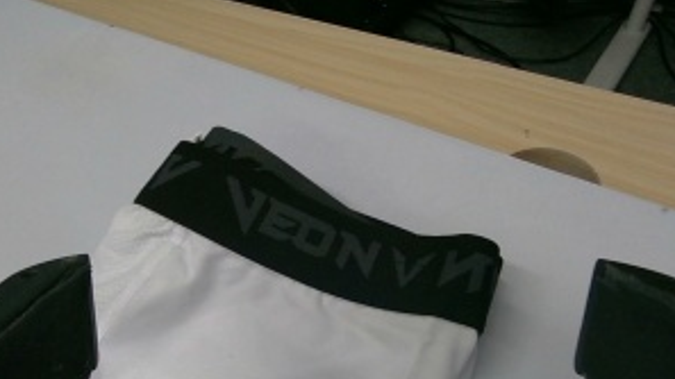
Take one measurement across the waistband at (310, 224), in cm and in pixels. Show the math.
Physical size ≈ 14.5 cm
Edges: (164, 163), (488, 300)
Size in pixels = sqrt((488 - 164)^2 + (300 - 163)^2) = 352 px
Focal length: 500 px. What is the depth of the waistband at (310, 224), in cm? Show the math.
Depth = focal length * physical size / size in pixels = 500 * 14.5 / 352 = 20.6 cm
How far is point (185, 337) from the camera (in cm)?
20.4
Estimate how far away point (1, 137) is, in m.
0.337
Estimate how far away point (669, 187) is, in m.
0.242
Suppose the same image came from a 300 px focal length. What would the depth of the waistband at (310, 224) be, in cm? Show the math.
Depth = focal length * physical size / size in pixels = 300 * 14.5 / 352 = 12.4 cm
